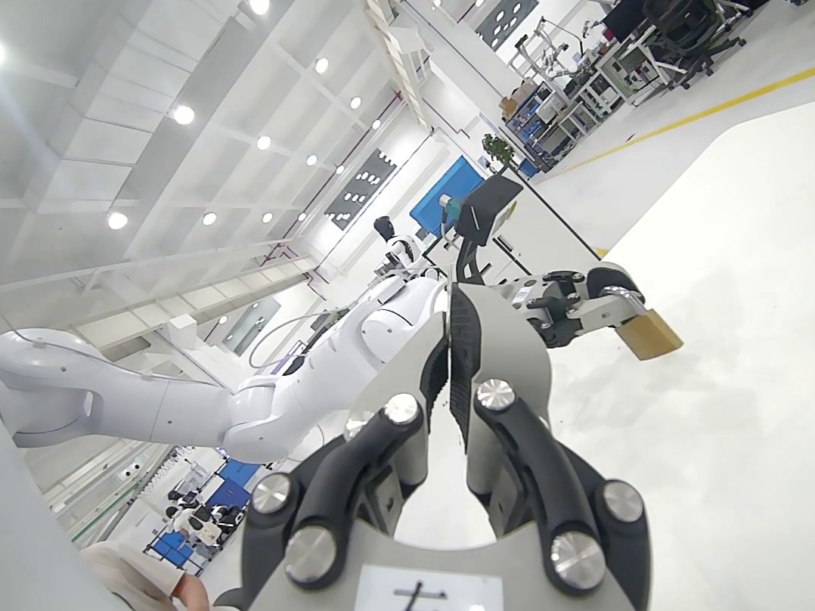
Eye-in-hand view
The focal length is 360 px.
The camera is separated from the padlock by 11 in.
